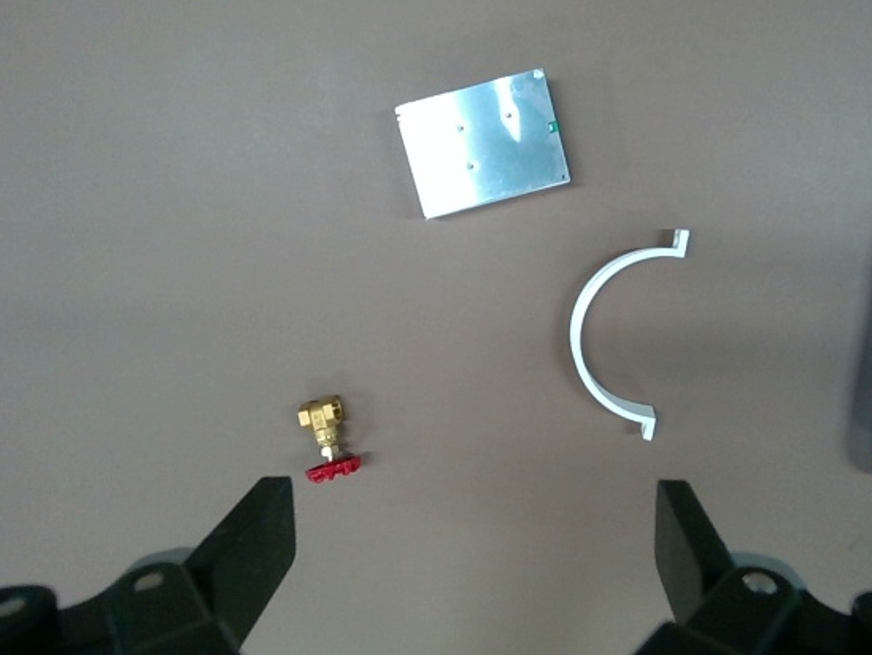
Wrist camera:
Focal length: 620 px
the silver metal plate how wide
129 mm.
